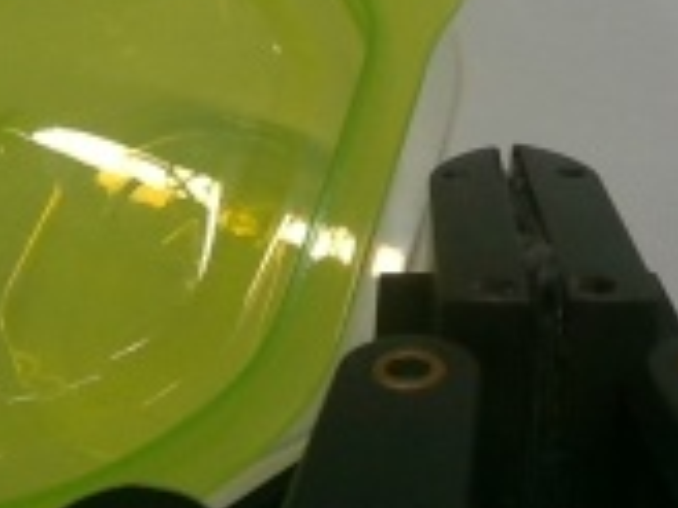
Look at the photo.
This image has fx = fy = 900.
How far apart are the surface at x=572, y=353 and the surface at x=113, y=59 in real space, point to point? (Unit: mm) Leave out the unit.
143
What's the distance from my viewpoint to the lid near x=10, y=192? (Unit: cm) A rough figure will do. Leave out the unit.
19
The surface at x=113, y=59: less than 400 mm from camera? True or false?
True.
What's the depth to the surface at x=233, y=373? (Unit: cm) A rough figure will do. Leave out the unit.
16
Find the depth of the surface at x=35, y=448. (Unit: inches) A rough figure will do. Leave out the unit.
6
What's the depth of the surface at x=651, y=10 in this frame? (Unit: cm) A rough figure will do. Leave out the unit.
17
